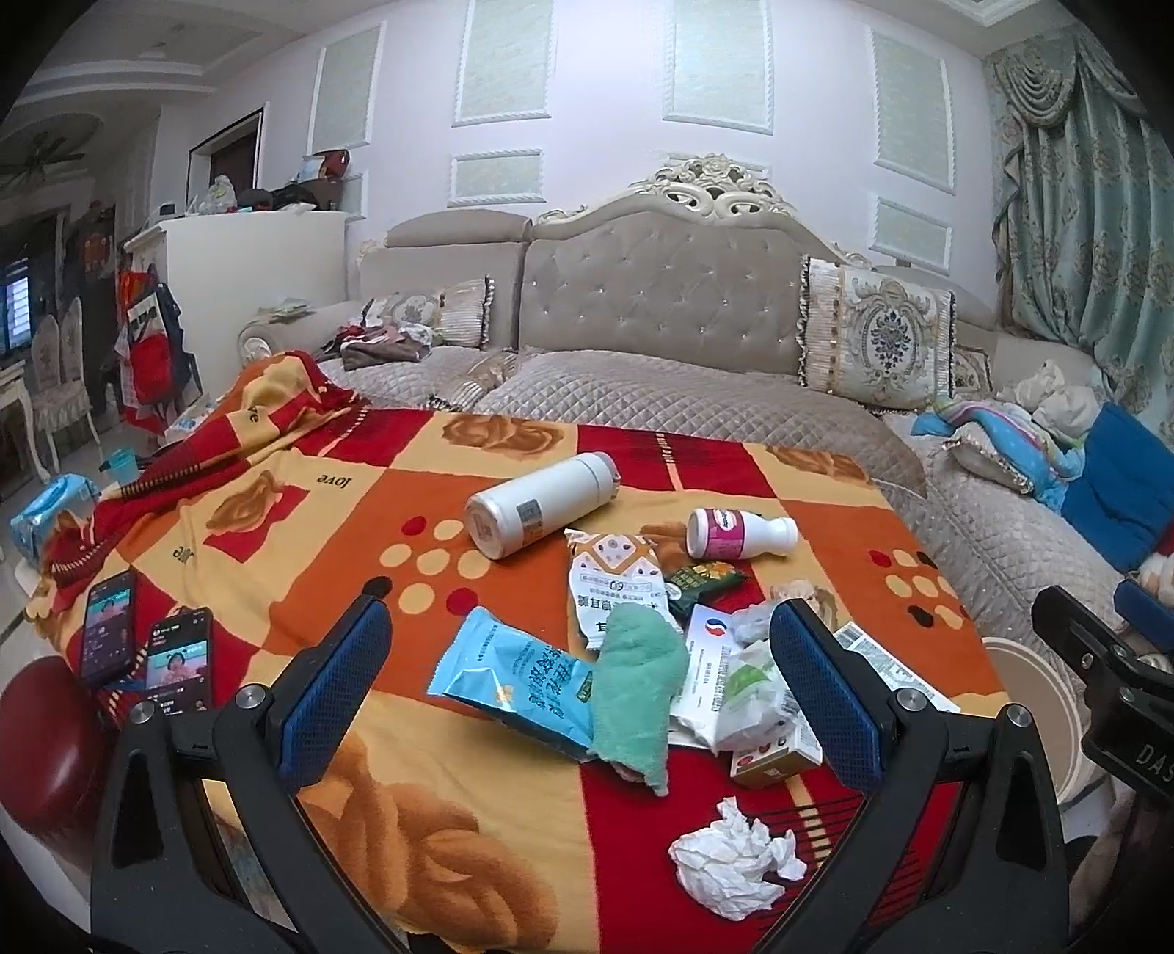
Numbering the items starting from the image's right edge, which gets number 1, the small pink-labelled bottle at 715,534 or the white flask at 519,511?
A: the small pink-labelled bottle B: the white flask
A: the small pink-labelled bottle
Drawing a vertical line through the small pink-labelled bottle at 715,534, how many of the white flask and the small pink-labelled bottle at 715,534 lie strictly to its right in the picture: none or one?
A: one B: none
B: none
